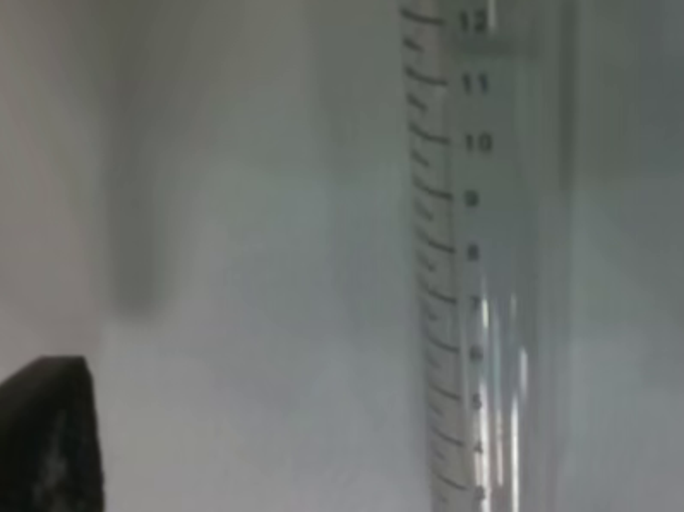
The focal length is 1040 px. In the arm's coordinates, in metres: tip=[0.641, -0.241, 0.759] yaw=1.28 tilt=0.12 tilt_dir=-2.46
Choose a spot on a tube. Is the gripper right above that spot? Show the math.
Tube: pixel (480, 197)
Where the gripper would land: (463, 316)
Error right in the image ~ 0.002 m
Error up in the image ~ 0.018 m
Image right, in the arm's axes = (cos(yaw), sin(yaw)) = (cos(1.28), sin(1.28)) = (0.287, 0.958)
Image up, in the arm's axes = (-sin(yaw), cos(yaw)) = (-0.958, 0.287)
Move = error right * image right + error up * image up = 0.002 * (0.287, 0.958) + 0.018 * (-0.958, 0.287) = (-0.017, 0.007) m
Target = tip + move = (0.641, -0.241) + (-0.017, 0.007) = (0.624, -0.234) m
Distance to move = sqrt((-0.017)**2 + 0.007**2) = 0.018 m
Lined up (within 0.02 m)? 0.018 < 0.02, so yes
